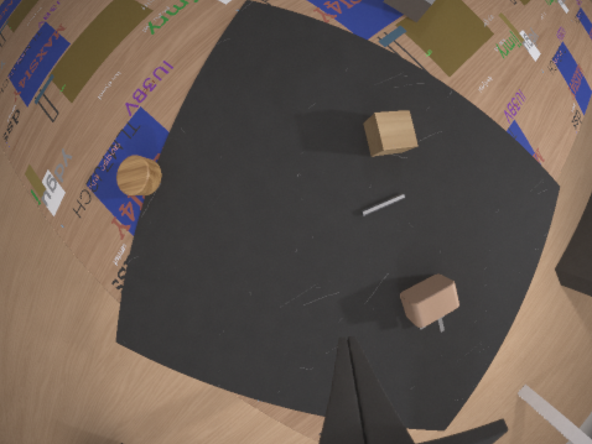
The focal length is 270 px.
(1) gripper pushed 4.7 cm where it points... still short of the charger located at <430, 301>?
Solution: yes
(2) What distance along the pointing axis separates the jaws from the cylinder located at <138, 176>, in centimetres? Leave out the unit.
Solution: 9.5
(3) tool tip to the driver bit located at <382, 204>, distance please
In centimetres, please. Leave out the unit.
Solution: 12.9
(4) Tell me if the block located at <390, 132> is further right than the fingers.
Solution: yes
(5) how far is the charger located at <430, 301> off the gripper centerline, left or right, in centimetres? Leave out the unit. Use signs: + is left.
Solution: -8.3
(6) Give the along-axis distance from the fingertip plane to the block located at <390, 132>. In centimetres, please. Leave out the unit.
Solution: 11.3
